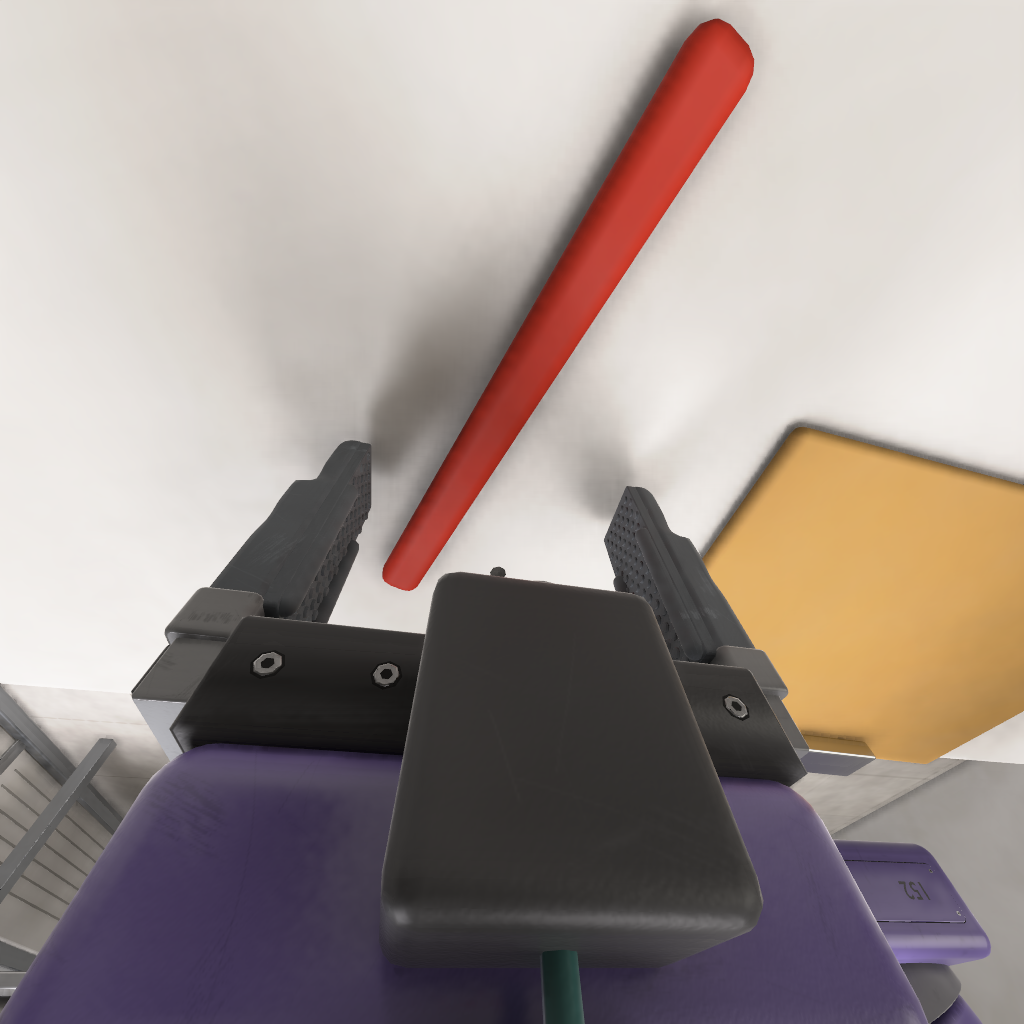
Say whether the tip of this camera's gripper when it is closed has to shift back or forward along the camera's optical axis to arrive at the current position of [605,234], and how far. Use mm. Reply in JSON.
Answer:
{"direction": "back", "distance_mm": 50}

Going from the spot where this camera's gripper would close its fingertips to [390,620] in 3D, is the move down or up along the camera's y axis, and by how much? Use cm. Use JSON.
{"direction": "down", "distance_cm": 6.4}

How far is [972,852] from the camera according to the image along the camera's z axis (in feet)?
7.23

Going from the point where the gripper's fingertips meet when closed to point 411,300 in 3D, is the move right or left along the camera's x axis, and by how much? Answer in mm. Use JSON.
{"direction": "left", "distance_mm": 26}

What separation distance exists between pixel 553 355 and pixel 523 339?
1.0cm

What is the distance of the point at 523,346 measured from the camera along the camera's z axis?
4.90 inches

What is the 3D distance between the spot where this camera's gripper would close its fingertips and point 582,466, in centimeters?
3.7

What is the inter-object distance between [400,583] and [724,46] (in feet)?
0.62

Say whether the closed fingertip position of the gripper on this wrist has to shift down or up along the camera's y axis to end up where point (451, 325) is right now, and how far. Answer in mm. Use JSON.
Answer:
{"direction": "up", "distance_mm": 54}

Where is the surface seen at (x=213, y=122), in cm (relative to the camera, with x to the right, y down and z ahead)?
(-7.6, -9.9, 10.4)

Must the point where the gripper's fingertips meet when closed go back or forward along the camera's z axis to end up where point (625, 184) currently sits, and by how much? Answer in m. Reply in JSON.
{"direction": "back", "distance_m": 0.056}

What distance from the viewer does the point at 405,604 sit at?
0.21m

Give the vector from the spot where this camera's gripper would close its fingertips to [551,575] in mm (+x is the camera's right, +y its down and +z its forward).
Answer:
(25, 37, 41)

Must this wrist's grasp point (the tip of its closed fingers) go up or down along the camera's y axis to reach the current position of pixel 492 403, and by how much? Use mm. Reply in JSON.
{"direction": "up", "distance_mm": 30}

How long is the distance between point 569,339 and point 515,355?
1.7cm

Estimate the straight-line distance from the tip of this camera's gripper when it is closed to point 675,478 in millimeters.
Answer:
74

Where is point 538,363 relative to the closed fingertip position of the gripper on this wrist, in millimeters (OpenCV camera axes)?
(14, -40, -32)

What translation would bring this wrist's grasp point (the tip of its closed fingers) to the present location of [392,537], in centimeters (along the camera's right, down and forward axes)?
(-4.8, 1.8, 2.5)

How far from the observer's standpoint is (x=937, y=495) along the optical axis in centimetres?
16.7

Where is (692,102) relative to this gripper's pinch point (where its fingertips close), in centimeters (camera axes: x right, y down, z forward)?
(4.7, -8.8, -6.5)
